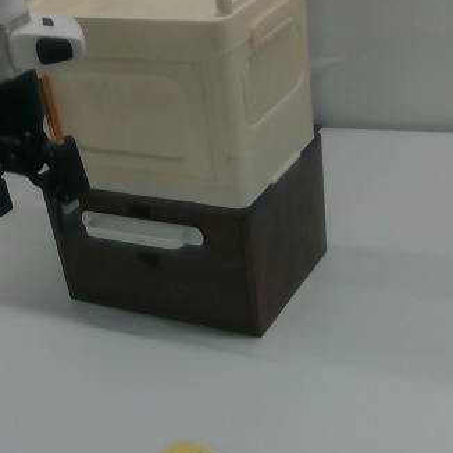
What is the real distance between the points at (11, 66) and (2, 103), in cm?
3.8
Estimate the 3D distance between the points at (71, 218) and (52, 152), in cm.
8.2
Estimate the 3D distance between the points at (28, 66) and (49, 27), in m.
0.040
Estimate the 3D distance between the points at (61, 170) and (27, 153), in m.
0.044
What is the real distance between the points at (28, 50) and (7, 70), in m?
0.025
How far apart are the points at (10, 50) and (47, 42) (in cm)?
3.4
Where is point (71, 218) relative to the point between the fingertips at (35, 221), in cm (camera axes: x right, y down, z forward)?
4.4, 0.1, -3.9
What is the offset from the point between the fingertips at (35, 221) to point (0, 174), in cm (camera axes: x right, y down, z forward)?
-3.7, -5.0, 0.0
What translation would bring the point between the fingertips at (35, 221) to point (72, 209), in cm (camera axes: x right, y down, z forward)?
4.6, -0.9, -4.1
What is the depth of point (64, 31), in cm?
76.2
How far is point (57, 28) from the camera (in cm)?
76.4
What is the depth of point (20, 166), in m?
0.823
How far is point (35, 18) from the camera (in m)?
0.775
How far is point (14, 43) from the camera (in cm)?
74.4
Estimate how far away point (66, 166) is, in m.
0.804
